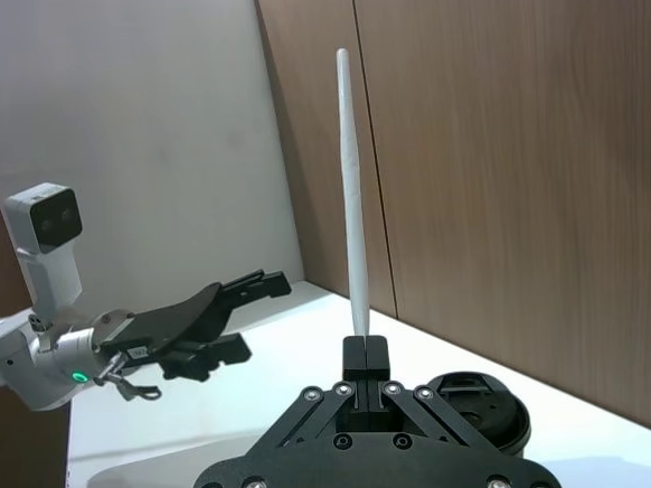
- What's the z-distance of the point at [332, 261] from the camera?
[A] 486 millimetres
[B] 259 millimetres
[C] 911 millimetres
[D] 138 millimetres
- C
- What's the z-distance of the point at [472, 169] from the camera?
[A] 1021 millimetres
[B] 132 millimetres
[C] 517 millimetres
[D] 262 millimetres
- C
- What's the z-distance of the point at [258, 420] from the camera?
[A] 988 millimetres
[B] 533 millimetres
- B
